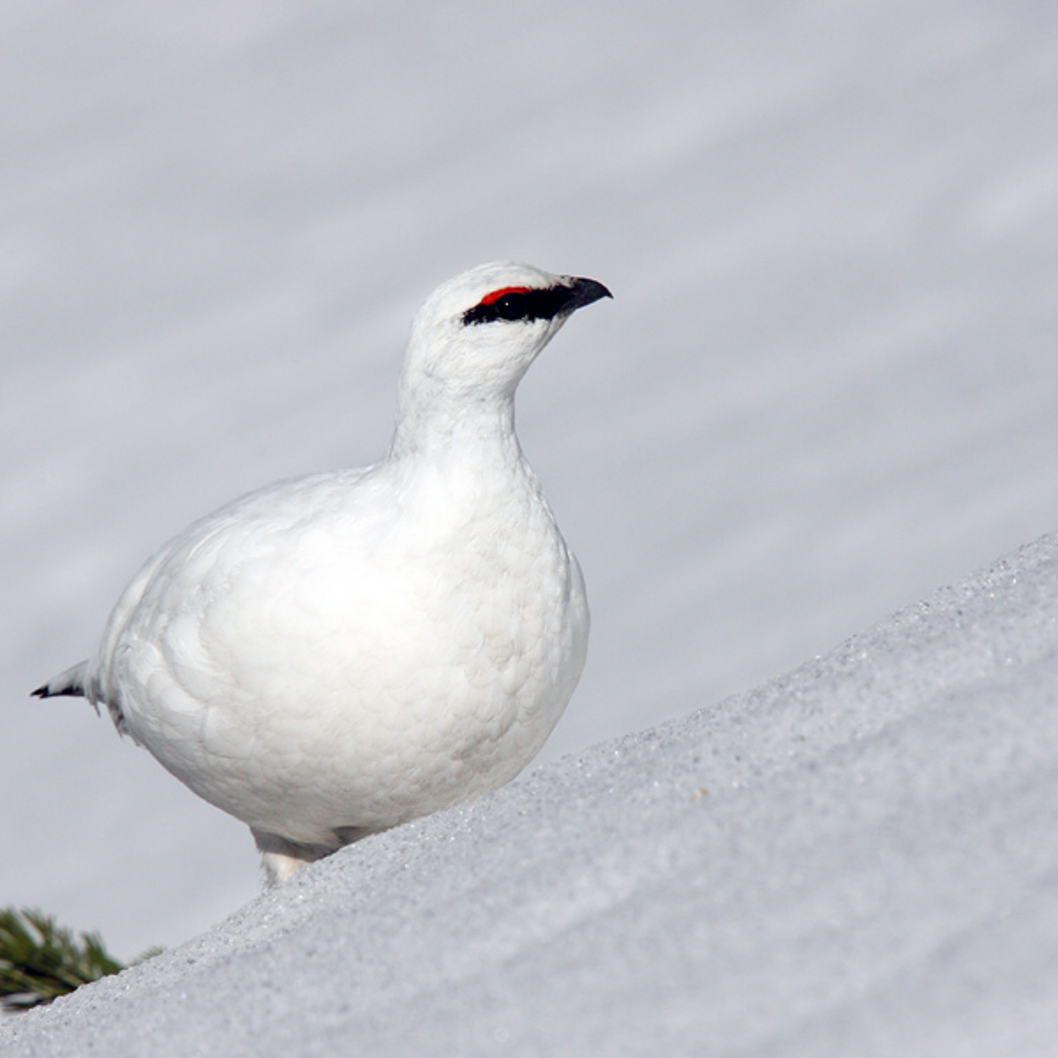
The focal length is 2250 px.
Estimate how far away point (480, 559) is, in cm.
97.1
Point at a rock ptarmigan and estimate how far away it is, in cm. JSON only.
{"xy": [369, 607], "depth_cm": 95.6}
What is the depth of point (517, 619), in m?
0.98
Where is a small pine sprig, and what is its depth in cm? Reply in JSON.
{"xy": [30, 958], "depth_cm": 101.3}
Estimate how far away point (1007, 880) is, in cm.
67.3
